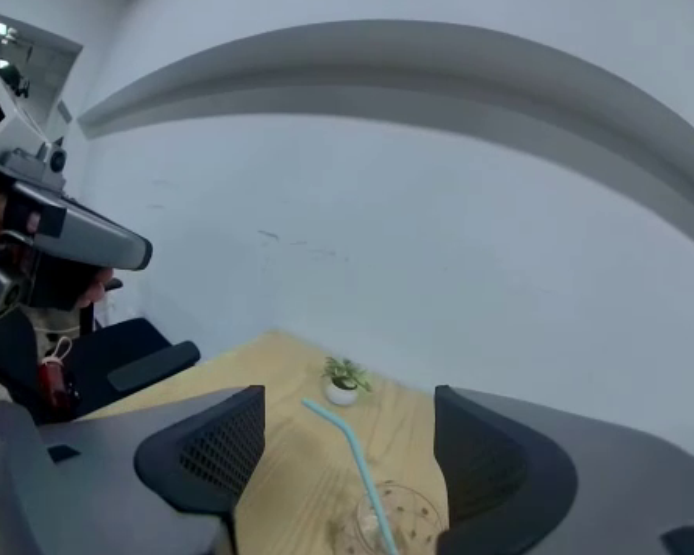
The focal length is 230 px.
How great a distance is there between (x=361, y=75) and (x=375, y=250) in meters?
0.46

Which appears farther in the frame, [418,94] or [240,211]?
[240,211]

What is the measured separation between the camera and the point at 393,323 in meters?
0.53

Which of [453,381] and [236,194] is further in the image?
[236,194]

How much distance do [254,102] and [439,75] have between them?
0.54 meters

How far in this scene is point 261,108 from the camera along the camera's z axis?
0.60 metres

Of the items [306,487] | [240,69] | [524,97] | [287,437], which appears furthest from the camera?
[240,69]

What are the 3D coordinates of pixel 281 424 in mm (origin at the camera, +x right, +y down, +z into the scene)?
(-107, 238, 342)

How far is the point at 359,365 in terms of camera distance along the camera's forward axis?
0.57 metres

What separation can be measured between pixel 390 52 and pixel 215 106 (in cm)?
61.8

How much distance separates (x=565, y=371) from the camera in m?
0.41

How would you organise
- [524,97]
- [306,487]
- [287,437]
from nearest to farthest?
[306,487] → [287,437] → [524,97]

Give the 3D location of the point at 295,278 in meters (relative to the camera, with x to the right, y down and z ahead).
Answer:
(-0.134, 0.002, 0.608)

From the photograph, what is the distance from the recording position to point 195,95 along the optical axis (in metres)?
0.69

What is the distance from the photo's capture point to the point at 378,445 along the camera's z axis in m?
0.35

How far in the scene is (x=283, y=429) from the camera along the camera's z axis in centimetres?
33.3

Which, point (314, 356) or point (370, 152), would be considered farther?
point (314, 356)

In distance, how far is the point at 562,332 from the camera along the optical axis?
405mm

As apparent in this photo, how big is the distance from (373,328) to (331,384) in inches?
7.13

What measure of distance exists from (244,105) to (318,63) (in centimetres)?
27.7

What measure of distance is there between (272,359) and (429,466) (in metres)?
0.38

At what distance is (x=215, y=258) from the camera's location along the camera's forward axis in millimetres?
699

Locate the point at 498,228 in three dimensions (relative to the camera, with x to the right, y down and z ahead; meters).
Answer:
(0.319, -0.103, 0.438)
